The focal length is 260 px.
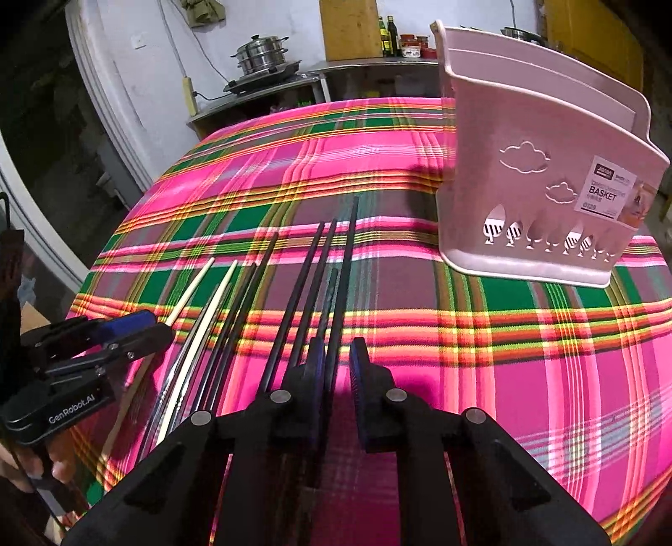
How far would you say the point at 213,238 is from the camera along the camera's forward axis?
0.218 m

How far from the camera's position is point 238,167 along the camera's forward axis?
30.6cm

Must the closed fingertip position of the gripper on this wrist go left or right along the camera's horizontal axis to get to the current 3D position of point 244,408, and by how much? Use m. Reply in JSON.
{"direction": "left", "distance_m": 0.050}

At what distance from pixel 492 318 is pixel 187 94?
1556 mm

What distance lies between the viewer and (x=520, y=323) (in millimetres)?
116

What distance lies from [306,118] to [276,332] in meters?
0.407

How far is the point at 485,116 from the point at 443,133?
234 mm

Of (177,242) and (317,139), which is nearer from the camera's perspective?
(177,242)

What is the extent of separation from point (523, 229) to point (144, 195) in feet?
1.756

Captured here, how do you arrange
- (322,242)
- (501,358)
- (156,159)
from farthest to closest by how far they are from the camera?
(156,159) → (322,242) → (501,358)

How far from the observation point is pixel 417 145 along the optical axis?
25.0 centimetres

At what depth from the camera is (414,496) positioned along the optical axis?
0.132ft

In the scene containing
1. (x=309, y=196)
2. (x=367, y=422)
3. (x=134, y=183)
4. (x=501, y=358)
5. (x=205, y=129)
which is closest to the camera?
(x=367, y=422)

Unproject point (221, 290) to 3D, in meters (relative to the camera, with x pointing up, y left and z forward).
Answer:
(-0.006, 0.083, 0.176)

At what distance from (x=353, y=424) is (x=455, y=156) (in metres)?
0.139

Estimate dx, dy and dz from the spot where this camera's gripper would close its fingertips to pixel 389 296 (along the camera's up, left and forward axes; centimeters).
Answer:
(2.8, -3.0, 1.6)

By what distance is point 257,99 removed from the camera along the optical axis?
107.8 cm

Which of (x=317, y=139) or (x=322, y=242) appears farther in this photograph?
(x=317, y=139)

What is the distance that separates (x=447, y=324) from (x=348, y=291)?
0.199 feet

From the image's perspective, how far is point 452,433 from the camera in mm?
62

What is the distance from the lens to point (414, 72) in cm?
100.5

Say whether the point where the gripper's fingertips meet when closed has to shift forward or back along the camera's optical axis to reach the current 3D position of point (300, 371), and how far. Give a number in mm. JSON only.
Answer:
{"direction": "back", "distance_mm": 37}

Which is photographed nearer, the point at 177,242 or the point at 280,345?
the point at 280,345

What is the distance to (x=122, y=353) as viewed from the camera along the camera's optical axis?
113mm

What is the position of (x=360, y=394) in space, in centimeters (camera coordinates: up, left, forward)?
(-3.8, -0.9, 8.2)

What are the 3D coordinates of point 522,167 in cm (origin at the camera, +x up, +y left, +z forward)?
(5.2, -8.4, 8.5)

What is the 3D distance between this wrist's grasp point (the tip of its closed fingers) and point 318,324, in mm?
23
